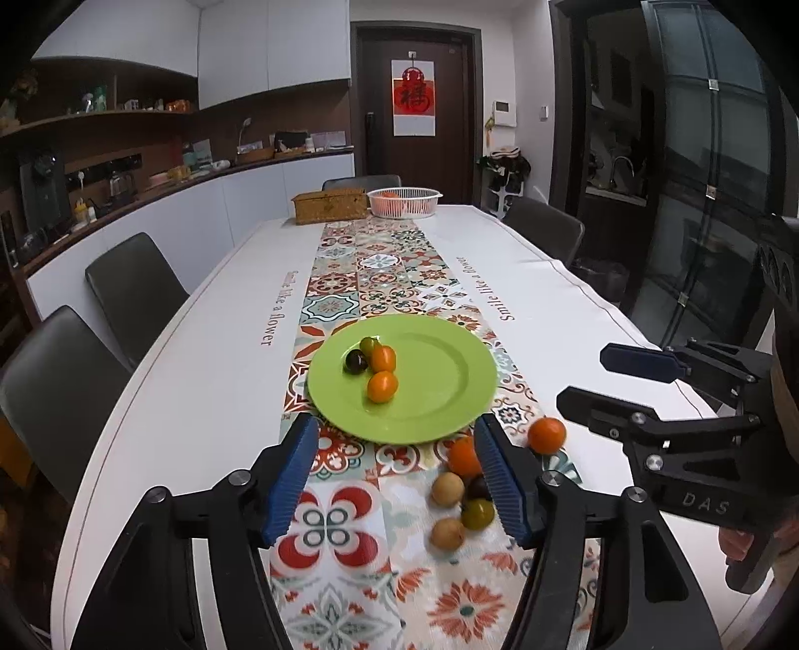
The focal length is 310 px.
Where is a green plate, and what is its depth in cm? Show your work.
Pixel: (445, 371)
Edges: (307, 379), (497, 379)
Size in the image = 497 − 307 = 190 px
Real size ≈ 21.7 cm
Distance from the camera = focal length × real size / size in the image = 310 × 21.7 / 190 = 35.4 cm
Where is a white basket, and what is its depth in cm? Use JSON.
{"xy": [403, 201], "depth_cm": 94.8}
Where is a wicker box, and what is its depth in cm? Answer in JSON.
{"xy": [334, 204], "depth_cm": 97.5}
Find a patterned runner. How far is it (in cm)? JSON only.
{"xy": [359, 578], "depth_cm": 18.5}
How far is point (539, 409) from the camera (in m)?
0.320
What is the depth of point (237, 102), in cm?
138.9
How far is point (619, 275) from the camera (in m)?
1.879
